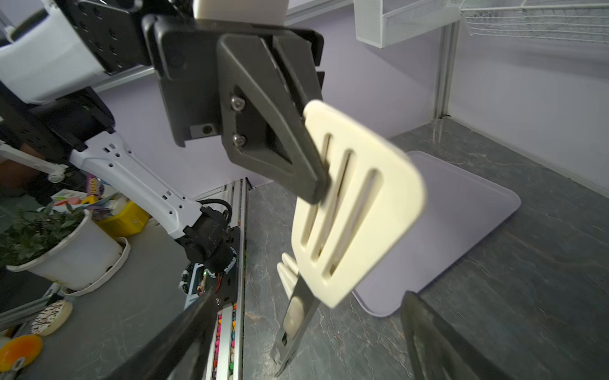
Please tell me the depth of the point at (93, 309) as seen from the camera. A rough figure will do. 51cm
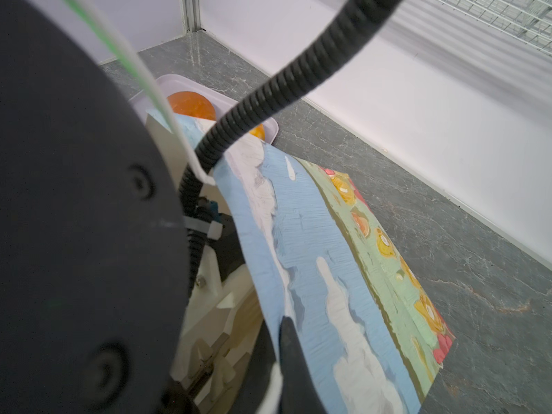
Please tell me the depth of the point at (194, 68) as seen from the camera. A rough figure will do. 53cm
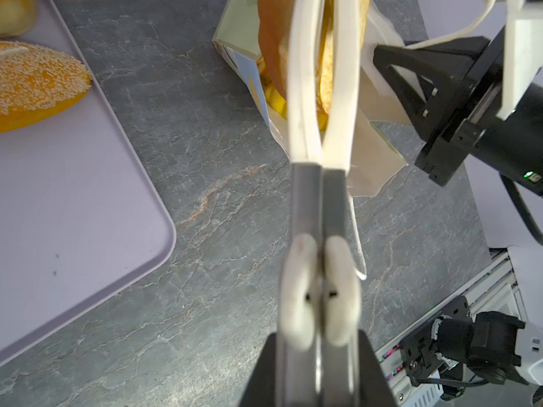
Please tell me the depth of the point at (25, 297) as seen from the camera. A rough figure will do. 31cm
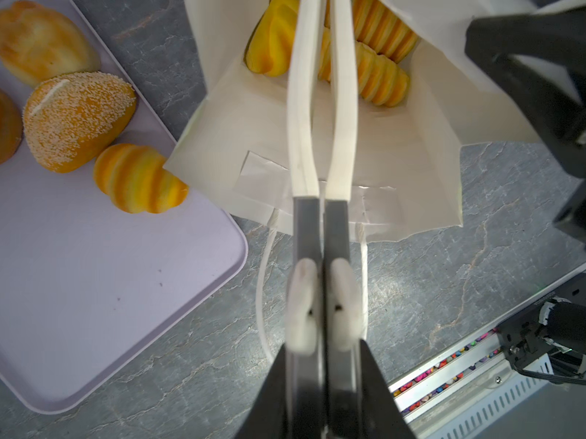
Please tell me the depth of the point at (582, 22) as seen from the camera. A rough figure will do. 7cm
